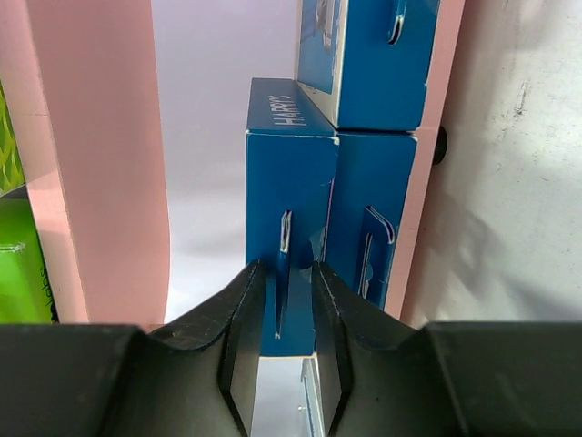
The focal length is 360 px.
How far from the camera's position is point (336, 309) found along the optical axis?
0.293ft

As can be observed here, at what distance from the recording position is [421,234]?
20.1 cm

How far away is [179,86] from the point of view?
1.374ft

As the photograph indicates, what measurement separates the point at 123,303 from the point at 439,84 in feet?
0.720

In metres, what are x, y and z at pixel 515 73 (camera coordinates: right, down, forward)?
(0.082, -0.052, 0.129)

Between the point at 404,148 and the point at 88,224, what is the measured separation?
156mm

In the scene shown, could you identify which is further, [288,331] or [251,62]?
[251,62]

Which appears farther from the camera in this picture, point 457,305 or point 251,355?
point 457,305

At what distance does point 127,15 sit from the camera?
22.9 cm

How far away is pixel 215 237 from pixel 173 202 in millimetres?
75

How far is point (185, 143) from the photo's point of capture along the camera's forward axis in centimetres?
44.7

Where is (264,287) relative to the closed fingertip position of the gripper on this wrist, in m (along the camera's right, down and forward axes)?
(-0.007, 0.008, -0.012)

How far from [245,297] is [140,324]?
0.656ft

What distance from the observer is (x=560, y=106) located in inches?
4.31

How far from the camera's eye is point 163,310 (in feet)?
1.086

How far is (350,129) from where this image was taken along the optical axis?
5.55 inches

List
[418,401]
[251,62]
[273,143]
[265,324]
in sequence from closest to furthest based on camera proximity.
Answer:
[418,401]
[273,143]
[265,324]
[251,62]

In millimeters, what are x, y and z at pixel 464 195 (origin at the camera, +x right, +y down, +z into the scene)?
(79, -10, 160)

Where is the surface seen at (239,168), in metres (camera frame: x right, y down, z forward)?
(-0.065, -0.063, 0.467)

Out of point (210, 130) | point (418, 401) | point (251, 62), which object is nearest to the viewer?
point (418, 401)

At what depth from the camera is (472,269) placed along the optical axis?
15.3cm

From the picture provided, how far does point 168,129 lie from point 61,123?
0.970ft

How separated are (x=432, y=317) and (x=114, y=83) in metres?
0.222

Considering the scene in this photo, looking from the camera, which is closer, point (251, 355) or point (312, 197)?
point (251, 355)

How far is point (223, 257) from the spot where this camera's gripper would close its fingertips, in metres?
0.385

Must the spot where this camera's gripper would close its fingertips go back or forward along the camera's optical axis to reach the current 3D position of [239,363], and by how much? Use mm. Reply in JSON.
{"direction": "back", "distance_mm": 69}

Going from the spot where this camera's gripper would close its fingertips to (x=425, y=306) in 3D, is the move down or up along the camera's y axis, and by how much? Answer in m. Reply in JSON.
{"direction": "down", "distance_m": 0.030}
